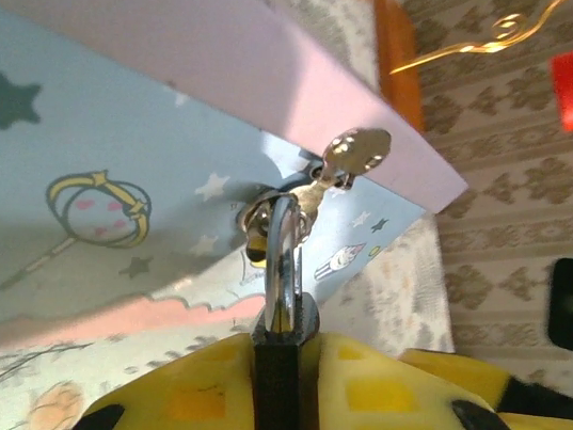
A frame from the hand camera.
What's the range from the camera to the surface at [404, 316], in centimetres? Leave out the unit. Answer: 45.3
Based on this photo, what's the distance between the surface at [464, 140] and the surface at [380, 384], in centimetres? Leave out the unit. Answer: 66.7
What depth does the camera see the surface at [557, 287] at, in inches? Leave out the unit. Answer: 7.4
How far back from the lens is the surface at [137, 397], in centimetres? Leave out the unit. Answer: 6.7
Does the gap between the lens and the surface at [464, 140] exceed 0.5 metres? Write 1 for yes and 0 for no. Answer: 1
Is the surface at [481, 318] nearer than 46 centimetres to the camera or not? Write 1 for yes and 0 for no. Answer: 0
